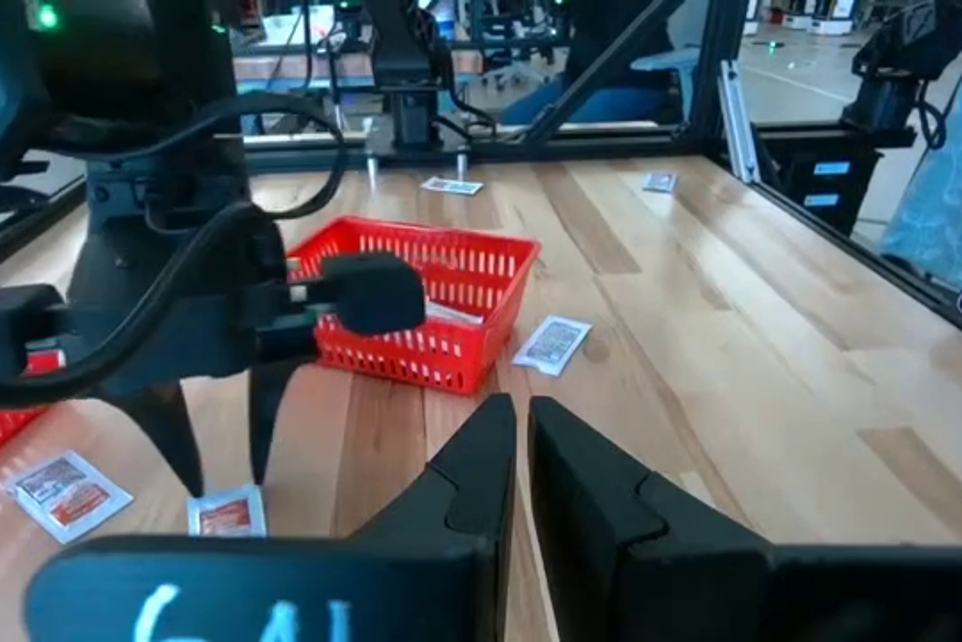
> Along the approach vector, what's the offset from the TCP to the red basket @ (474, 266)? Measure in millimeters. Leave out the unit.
293
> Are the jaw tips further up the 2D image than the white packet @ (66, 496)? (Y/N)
Y
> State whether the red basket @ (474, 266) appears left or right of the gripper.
left
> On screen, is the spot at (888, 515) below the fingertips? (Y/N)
Y
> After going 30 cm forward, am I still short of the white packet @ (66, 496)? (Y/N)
N
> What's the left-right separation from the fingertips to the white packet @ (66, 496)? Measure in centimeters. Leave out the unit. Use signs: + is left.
21
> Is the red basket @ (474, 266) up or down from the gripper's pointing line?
down
